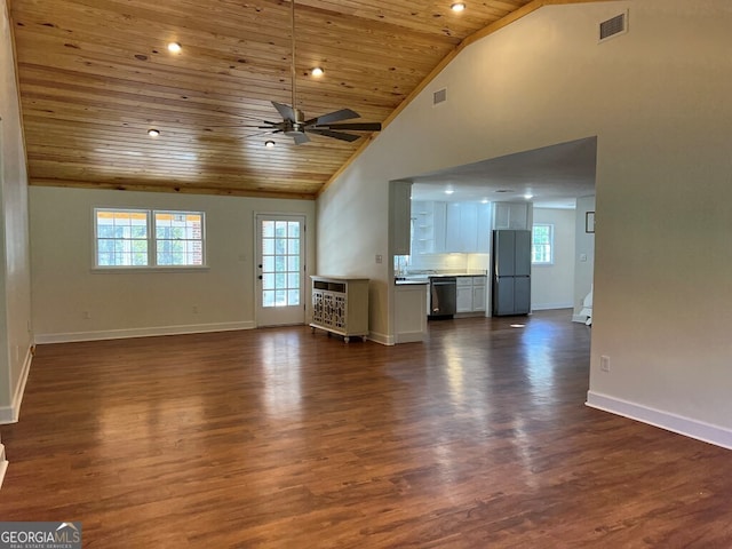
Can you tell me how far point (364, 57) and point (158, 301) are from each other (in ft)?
15.8

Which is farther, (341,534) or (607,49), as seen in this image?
(607,49)

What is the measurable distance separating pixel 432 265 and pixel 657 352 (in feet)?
21.0

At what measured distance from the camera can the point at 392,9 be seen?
15.1 feet

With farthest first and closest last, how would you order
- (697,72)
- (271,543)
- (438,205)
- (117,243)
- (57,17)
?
(438,205), (117,243), (57,17), (697,72), (271,543)

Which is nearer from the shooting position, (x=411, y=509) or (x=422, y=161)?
(x=411, y=509)

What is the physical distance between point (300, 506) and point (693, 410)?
276 cm

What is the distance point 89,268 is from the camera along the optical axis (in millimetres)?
7219

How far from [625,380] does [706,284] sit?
3.15 ft

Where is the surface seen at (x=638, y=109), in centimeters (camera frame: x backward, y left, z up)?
(-369, -199, 121)

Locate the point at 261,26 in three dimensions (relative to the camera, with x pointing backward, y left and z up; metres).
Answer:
(-4.60, 0.95, 2.26)

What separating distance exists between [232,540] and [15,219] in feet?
12.1

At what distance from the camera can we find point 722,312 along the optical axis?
3.29m

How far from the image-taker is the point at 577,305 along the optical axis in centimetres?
896

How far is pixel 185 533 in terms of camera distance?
7.47ft

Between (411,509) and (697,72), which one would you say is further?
(697,72)

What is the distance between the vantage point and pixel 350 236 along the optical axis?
7.65 meters

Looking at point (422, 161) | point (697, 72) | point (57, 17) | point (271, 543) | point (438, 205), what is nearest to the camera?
point (271, 543)

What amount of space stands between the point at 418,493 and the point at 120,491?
157cm

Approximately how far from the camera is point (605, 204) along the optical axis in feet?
13.1

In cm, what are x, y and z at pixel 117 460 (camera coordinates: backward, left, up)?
(-307, 151, -113)

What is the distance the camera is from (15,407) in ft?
12.5

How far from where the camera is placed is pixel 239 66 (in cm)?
509
